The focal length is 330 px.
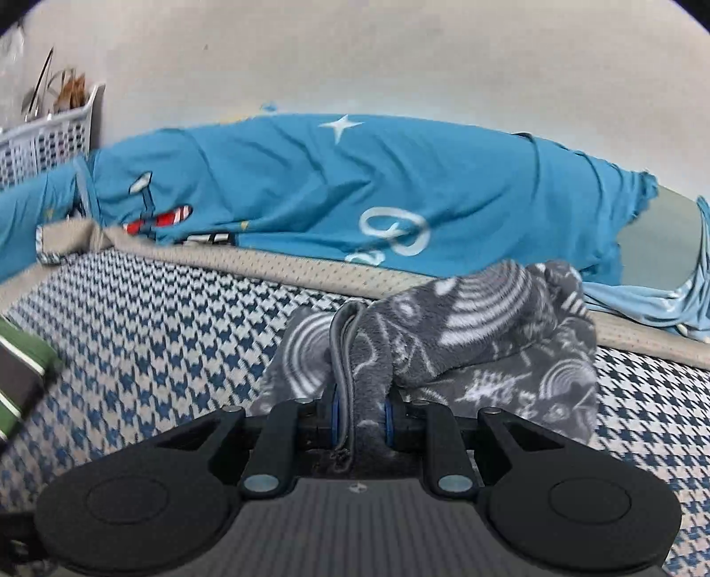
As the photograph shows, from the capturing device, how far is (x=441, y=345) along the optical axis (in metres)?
0.14

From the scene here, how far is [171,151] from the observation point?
15.17 inches

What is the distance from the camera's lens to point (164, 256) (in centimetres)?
38.6

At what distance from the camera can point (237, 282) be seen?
0.35 meters

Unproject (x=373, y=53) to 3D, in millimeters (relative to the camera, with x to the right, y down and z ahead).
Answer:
(20, -323, 327)

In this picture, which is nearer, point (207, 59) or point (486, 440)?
point (486, 440)

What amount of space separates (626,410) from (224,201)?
1.571ft

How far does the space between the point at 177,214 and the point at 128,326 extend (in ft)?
0.68

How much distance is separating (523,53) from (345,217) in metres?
0.30

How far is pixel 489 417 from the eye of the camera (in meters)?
0.08

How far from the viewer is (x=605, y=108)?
26.2 cm

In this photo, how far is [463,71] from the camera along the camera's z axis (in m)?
0.31

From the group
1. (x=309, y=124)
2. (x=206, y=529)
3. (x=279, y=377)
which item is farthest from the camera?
(x=309, y=124)

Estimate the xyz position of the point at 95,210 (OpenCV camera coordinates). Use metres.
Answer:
(-0.480, -0.180, 0.446)

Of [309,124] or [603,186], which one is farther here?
[309,124]

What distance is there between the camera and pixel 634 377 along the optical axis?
22.4cm

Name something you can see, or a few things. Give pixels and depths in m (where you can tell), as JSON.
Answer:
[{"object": "houndstooth bed cover", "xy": [176, 337], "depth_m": 0.272}, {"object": "white lattice basket", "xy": [45, 136]}, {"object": "grey fleece garment", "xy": [488, 318]}]

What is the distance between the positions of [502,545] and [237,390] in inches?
8.83
